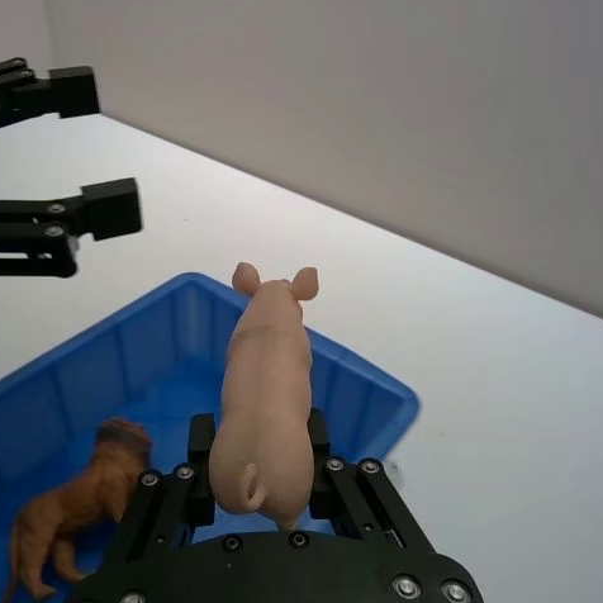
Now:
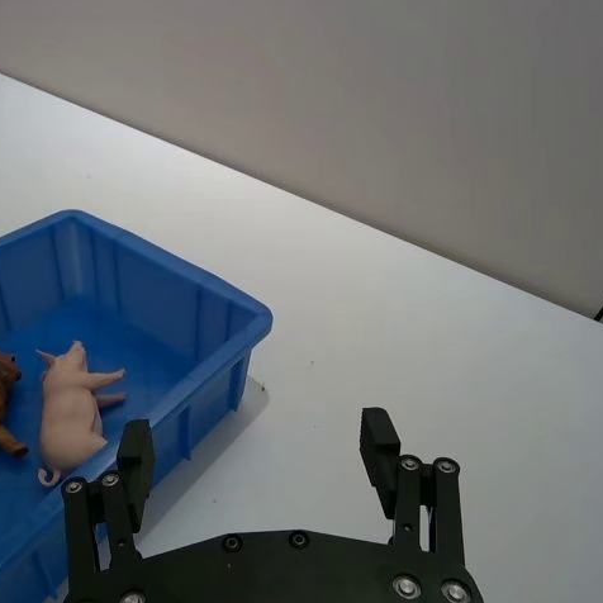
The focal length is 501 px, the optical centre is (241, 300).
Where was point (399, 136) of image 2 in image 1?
[525, 176]
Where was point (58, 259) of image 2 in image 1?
[178, 322]
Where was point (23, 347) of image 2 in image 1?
[144, 415]
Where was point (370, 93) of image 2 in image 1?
[492, 130]
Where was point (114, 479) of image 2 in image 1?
on the gripper
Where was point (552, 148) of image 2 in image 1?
out of view
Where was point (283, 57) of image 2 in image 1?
[392, 94]
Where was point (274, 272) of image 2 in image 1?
[390, 327]
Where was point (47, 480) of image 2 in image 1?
hidden
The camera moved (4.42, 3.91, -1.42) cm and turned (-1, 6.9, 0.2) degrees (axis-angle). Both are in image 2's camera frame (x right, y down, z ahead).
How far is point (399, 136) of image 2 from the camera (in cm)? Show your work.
In image 1: (525, 176)
Lens distortion: small
With the camera's turn undone = (525, 176) rotated by (1, -6.9, -0.2) degrees = (451, 173)
Parallax in x = 451 - 399 = 52 px
Pixels from centre = 451 - 241 = 210 px
Depth = (focal length * move right - pixels from centre * move ahead) / parallax = (501 * 4.42 - 210 * (-1.42)) / 52 = (2214.42 - (-298.2)) / 52 = 2512.62 / 52 = 48.3 cm
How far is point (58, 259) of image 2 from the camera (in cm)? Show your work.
In image 1: (178, 322)
Lens distortion: small
With the camera's turn undone = (178, 322) rotated by (1, -6.9, -0.2) degrees = (116, 314)
Parallax in x = 116 - 58 = 58 px
Pixels from centre = 116 - 241 = -125 px
Depth = (focal length * move right - pixels from centre * move ahead) / parallax = (501 * 4.42 - (-125) * (-1.42)) / 58 = (2214.42 - 177.5) / 58 = 2036.92 / 58 = 35.1 cm
